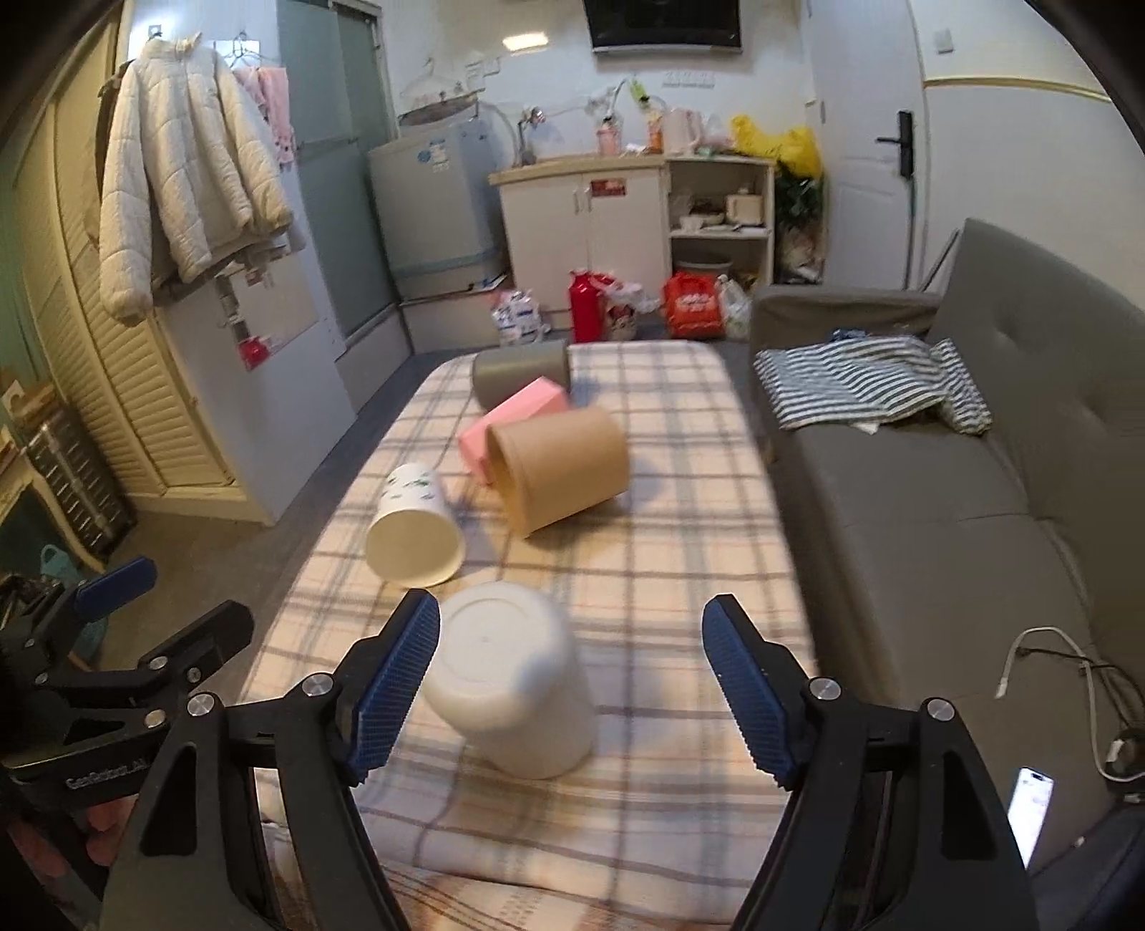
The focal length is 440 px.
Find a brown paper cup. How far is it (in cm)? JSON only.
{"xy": [554, 467], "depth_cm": 29.3}
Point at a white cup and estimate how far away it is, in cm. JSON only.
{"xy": [415, 544], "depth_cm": 29.4}
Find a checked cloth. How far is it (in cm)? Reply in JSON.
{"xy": [658, 832], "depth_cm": 16.6}
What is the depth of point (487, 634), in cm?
16.3
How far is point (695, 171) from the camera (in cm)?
157.8
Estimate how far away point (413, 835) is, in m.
0.167
